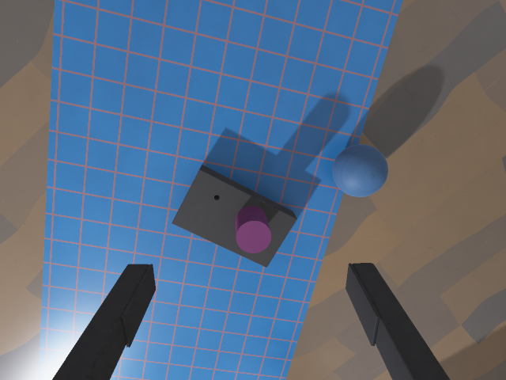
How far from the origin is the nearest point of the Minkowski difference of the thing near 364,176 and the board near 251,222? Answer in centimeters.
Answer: approx. 4.3 cm
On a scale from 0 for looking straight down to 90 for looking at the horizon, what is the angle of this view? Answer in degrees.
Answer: approx. 17°
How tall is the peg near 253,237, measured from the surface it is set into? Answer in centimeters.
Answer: approx. 3.3 cm
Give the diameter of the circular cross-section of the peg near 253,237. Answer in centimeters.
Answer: approx. 2.6 cm
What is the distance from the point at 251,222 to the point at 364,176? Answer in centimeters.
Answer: approx. 9.1 cm
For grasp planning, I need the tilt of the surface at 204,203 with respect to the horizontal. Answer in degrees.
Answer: approx. 0°
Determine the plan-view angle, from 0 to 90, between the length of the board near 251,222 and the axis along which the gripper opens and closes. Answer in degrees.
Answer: approx. 29°
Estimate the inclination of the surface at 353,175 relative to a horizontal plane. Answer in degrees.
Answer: approx. 35°
